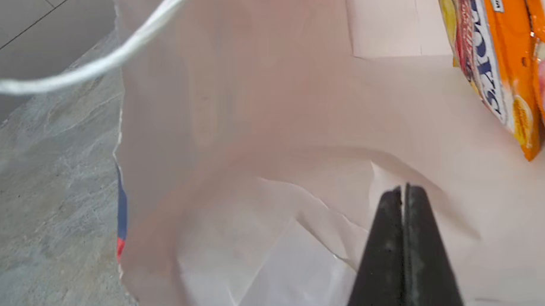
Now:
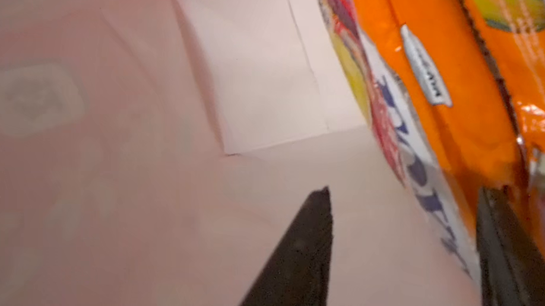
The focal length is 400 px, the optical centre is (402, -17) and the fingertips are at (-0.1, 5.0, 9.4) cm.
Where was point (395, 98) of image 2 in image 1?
[477, 6]
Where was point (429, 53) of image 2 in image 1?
out of view
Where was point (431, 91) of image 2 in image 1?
[495, 4]
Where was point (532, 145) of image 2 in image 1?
[537, 37]
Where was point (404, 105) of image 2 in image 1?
[481, 10]
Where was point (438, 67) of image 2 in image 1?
out of view
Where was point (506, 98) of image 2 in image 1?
[528, 15]
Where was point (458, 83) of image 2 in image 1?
[509, 0]
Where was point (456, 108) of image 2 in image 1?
[506, 13]
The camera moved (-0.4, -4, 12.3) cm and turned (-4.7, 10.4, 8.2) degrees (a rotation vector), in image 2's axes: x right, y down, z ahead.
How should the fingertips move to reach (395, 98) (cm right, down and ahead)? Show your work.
In image 1: (477, 6)
Lens distortion: small
Without the rotation = (477, 6) rotated by (4.7, -10.4, -8.2) degrees = (404, -33)
Disparity in y = -33 - 98 = -131 px
Pixels from centre = -33 - (-17) = -16 px
Depth = (focal length * move down - pixels from centre * move ahead) / disparity = (400 * (-4) - (-16) * 12.3) / (-131) = (-1600 - (-196.8)) / (-131) = -1403.2 / (-131) = 10.7 cm
Right of the camera ~ -0.2 cm
Down from the camera ~ 2.9 cm
From the fingertips = (right, down, depth) - fingertips = (-0.2, 2.9, 10.7) - (-0.1, 5.0, 9.4) = (-0.1, -2.1, 1.3) cm
Between the fingers? no
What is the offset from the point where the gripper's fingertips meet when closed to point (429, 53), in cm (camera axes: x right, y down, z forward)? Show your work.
In image 1: out of view, so can't triangulate
Estimated depth ~ 10.7 cm
Right of the camera ~ 0.7 cm
Down from the camera ~ 1.7 cm
From the fingertips = (right, down, depth) - fingertips = (0.7, 1.7, 10.7) - (-0.1, 5.0, 9.4) = (0.8, -3.3, 1.3) cm
Between the fingers? no
